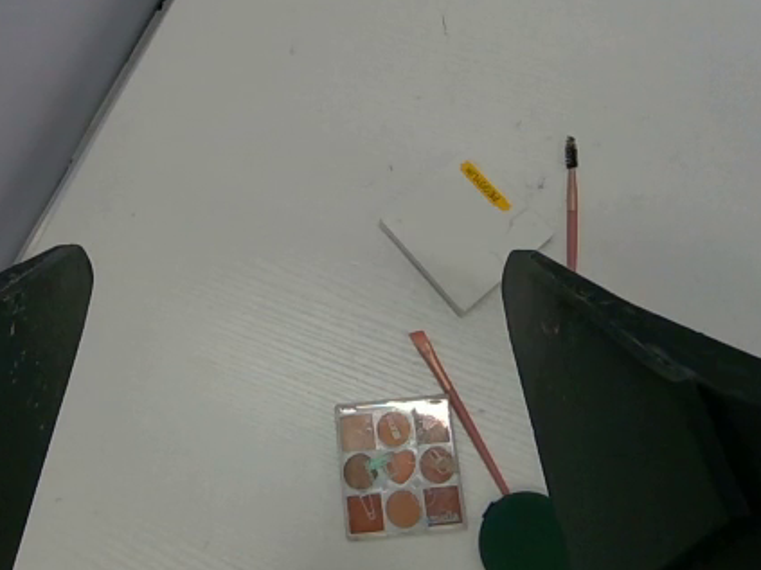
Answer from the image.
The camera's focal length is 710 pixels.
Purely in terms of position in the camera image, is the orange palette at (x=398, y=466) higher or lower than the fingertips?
lower
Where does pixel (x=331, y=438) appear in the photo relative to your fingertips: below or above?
below
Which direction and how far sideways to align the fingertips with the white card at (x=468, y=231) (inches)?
3.7 inches right
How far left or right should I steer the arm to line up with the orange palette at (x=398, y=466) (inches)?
1.8 inches right
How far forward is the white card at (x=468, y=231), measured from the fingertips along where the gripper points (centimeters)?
16.6 centimeters
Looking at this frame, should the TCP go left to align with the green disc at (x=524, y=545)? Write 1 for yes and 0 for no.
0
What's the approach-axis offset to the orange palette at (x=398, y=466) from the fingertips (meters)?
0.041 meters
